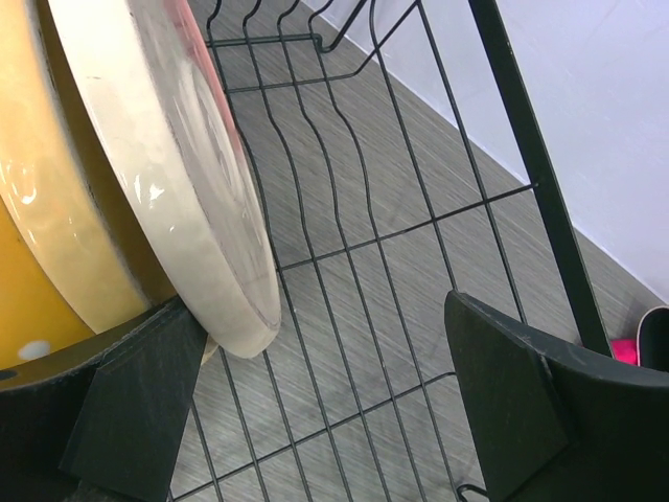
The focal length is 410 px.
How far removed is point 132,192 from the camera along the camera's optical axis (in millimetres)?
93

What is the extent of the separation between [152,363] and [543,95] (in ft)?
1.08

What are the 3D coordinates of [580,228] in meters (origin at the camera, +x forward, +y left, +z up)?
(0.421, -0.254, 0.026)

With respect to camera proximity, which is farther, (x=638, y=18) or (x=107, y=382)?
(x=638, y=18)

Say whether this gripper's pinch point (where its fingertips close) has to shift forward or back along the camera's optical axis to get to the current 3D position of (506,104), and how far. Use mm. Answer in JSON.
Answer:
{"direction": "forward", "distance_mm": 64}

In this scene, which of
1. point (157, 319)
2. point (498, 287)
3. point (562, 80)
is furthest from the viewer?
point (498, 287)

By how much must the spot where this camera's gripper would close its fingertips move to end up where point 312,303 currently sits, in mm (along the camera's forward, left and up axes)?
(160, 14, -20)

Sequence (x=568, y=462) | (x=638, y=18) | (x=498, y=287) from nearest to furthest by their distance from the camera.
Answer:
(x=568, y=462)
(x=638, y=18)
(x=498, y=287)

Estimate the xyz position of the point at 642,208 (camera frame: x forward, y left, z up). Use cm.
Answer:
(35.9, -27.2, 4.0)

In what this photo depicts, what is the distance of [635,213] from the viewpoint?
0.37 m

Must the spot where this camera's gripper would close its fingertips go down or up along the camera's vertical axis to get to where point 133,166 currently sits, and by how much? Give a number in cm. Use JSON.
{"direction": "up", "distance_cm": 3.8}

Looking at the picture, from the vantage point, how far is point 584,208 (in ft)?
1.29

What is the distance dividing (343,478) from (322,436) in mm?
34

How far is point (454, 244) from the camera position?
36.6cm

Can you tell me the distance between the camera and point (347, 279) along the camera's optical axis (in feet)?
1.06

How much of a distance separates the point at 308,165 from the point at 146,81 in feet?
0.78

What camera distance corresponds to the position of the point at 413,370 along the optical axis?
33.3 centimetres

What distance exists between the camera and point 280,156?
0.32 m

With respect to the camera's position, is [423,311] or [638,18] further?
[423,311]

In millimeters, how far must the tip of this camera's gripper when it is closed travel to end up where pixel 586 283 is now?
140

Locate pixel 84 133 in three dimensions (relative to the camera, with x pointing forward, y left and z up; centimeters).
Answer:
(9.9, 6.1, 2.9)

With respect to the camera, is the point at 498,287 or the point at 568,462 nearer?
the point at 568,462

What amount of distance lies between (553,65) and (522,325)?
0.26m

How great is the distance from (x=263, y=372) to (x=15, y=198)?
219 mm

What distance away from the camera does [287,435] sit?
0.945 ft

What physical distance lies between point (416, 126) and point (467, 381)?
0.29 meters

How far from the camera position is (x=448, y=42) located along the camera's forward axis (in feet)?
1.03
